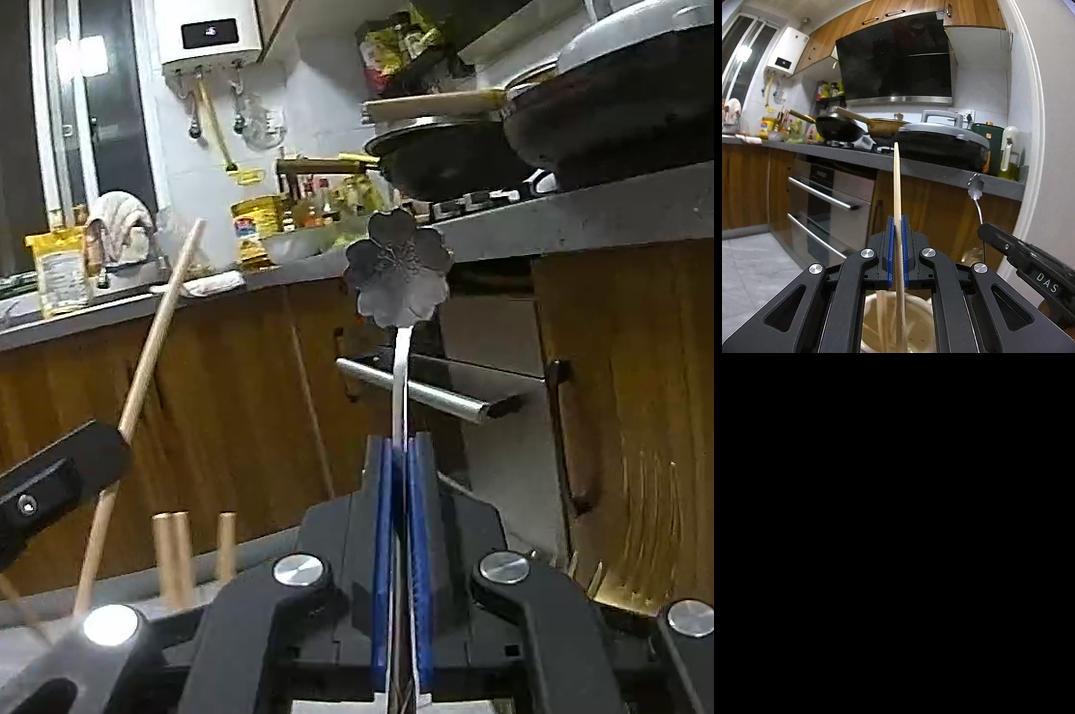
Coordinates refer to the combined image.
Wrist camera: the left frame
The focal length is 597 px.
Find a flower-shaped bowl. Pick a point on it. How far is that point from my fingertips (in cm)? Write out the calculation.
Where the fingertips would meet: at (398, 472), depth ≈ 12.9 cm
Flower-shaped bowl: at (398, 267), depth ≈ 14.2 cm
Forward = object depth − fingertip depth = 14.2 − 12.9 = 1.3 cm
Right of the fingertips ≈ 0.0 cm
Down from the fingertips ≈ -4.7 cm
Straight-line distance = √(forward² + right² + down²) = √(1.3² + 0.0² + (-4.7)²) = 4.9 cm
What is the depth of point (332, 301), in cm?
114.9
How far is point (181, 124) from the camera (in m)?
1.906
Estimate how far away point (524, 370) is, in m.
0.570
